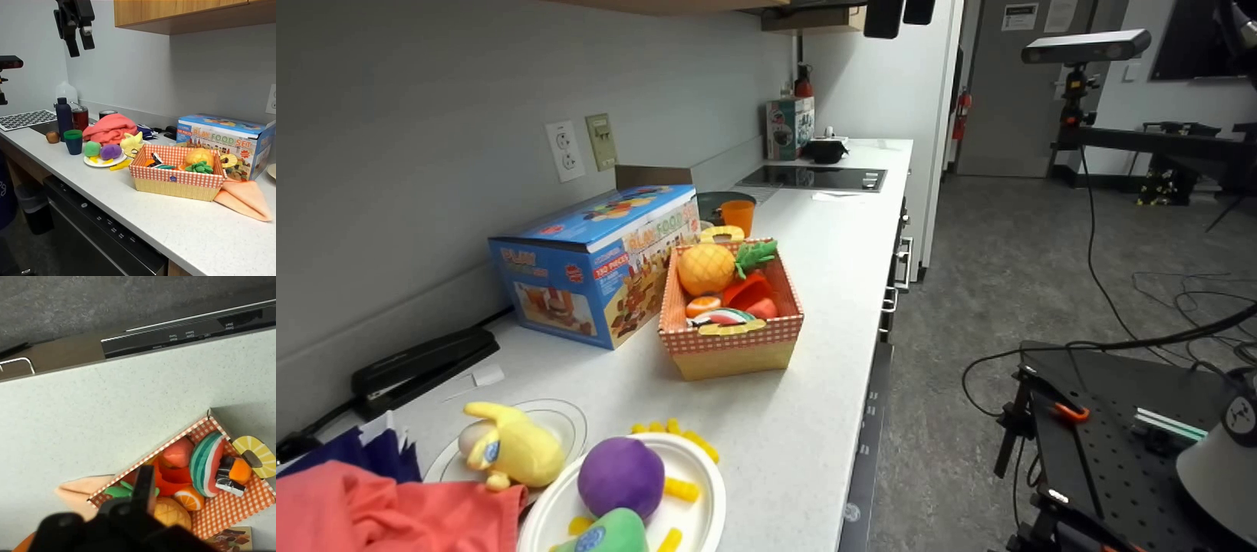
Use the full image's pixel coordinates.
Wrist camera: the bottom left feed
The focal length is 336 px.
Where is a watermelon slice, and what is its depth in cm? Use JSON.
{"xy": [204, 461], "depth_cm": 55.3}
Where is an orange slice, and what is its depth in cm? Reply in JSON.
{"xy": [189, 498], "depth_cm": 60.9}
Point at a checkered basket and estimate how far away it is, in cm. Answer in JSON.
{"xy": [236, 510], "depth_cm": 56.5}
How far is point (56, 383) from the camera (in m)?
0.595
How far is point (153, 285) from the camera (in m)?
1.253
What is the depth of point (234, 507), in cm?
57.1
